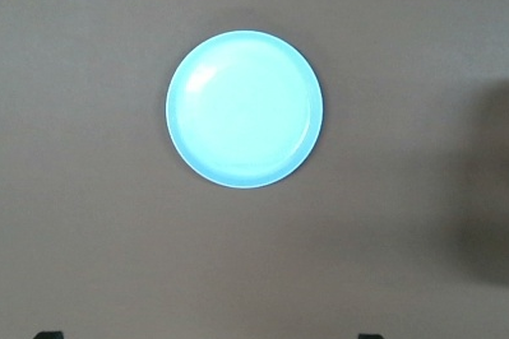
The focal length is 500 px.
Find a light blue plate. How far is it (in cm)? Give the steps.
Pixel: (244, 98)
Edge pixels: (166, 109), (322, 109)
Size in pixels = 322 − 166 = 156 px
Actual size ≈ 18.5 cm
Depth = focal length × actual size / size in pixels = 500 × 18.5 / 156 = 59.3 cm
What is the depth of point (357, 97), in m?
0.60
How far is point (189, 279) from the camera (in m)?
0.64
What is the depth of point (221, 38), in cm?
57.9
